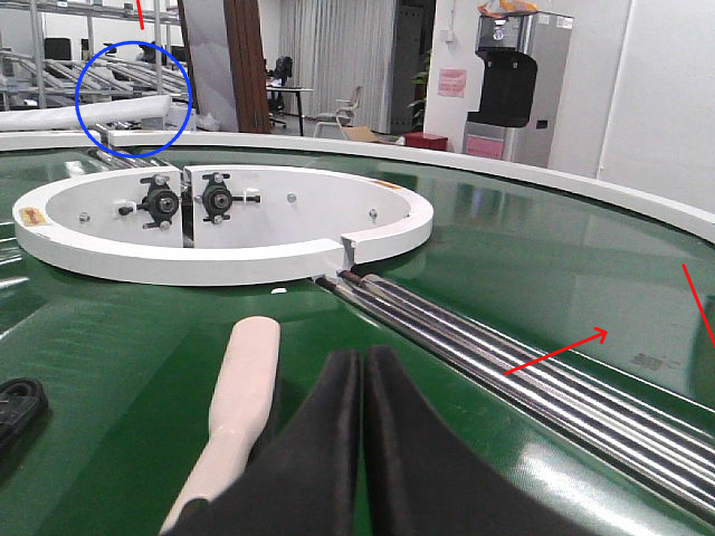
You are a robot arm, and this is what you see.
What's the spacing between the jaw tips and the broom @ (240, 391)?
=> 9.5in
